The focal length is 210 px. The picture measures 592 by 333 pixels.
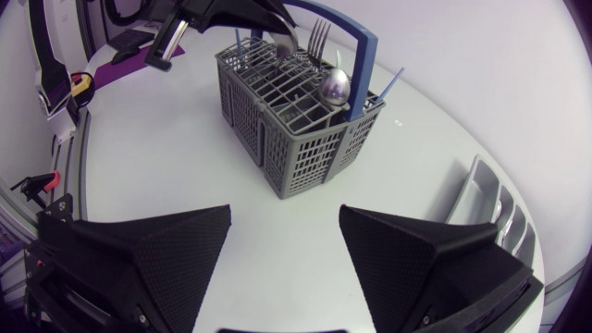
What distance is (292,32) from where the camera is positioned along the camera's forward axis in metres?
0.162

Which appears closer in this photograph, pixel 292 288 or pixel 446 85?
pixel 292 288

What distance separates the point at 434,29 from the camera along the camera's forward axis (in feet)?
1.430

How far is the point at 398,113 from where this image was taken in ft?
1.495

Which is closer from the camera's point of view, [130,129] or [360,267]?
[360,267]

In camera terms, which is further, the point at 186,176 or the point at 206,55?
the point at 206,55

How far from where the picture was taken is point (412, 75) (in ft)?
1.901

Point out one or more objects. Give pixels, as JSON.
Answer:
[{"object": "fork", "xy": [318, 37]}]

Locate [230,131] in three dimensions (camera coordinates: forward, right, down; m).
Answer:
(0.348, -0.097, -0.041)

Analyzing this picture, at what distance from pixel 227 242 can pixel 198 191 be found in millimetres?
84

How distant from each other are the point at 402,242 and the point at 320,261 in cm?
19.6

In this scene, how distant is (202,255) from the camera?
73 millimetres

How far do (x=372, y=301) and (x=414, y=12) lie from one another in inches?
29.21

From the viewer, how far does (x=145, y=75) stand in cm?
46.9

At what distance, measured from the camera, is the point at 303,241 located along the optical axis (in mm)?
240

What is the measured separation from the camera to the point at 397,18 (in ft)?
1.694

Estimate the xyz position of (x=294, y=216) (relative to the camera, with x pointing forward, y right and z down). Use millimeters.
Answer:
(261, 9, 78)

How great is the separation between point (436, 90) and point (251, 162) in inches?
24.27
